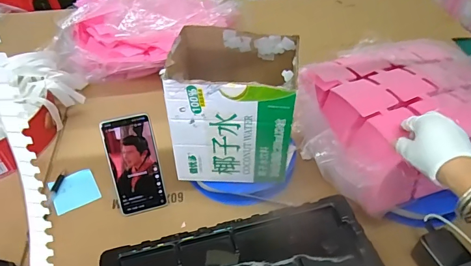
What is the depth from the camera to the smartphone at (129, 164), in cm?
61.4
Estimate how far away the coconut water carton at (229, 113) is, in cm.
61.6
